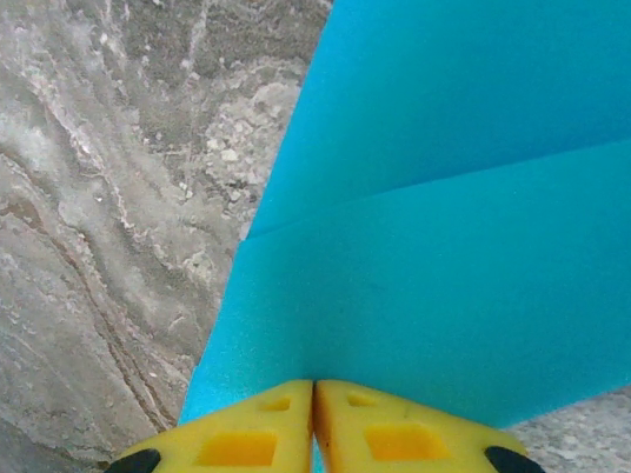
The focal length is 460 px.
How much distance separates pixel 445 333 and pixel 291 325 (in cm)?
2.8

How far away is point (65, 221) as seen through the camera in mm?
105

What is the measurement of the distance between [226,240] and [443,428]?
0.163 feet

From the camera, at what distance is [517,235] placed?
6.4 centimetres

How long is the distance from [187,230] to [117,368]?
0.05m

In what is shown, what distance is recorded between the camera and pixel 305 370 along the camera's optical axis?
8.7 cm

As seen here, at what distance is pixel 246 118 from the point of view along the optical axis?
77 mm

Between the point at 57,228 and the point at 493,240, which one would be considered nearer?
the point at 493,240

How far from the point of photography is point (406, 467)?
0.06 meters

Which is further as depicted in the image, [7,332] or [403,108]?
[7,332]

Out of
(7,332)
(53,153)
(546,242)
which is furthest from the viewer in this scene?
(7,332)

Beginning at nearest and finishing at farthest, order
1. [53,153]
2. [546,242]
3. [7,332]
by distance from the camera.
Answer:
[546,242] → [53,153] → [7,332]

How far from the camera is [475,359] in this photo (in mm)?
72

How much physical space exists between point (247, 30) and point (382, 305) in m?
0.05

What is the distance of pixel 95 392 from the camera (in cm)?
12.5

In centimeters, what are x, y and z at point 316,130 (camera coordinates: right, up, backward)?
(0.0, 1.7, -7.1)

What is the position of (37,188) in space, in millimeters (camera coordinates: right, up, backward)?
(-63, 11, -104)

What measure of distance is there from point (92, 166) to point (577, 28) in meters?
0.09

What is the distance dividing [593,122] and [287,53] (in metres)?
0.04

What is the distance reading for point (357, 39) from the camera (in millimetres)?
63

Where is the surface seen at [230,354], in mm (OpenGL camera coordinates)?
(-17, -24, -95)

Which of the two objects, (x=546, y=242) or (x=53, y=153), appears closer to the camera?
(x=546, y=242)

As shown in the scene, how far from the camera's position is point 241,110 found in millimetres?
77
